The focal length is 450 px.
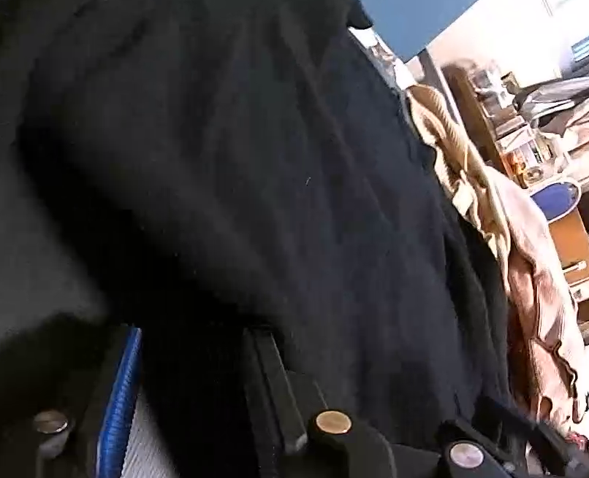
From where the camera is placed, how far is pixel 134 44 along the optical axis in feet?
0.59

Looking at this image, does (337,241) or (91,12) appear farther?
(337,241)

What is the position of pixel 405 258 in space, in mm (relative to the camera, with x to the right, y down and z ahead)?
(81, 15, 320)

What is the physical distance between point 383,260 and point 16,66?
238 mm

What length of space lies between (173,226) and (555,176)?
1.80 m

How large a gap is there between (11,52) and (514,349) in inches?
24.63

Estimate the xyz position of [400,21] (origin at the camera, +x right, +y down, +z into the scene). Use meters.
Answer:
(0.295, -0.539, 1.033)

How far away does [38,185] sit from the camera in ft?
0.44

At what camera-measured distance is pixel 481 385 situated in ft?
1.18

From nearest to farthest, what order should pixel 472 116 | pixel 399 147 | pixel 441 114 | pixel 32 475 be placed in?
1. pixel 32 475
2. pixel 399 147
3. pixel 441 114
4. pixel 472 116

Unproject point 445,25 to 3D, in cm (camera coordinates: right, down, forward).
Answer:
(43.2, -55.3, 106.7)

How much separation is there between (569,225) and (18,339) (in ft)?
8.25

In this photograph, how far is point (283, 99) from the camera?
27.3cm

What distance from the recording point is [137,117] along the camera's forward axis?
0.536ft

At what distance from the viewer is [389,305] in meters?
0.28

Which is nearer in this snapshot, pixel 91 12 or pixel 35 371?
pixel 35 371

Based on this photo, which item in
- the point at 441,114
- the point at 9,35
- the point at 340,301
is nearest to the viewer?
the point at 9,35

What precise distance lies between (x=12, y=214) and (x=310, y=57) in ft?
0.90

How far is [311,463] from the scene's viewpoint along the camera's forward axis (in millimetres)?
78

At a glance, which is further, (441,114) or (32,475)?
(441,114)

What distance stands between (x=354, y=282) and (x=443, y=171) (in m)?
0.37

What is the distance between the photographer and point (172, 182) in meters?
0.16

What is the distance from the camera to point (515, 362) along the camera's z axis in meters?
0.54
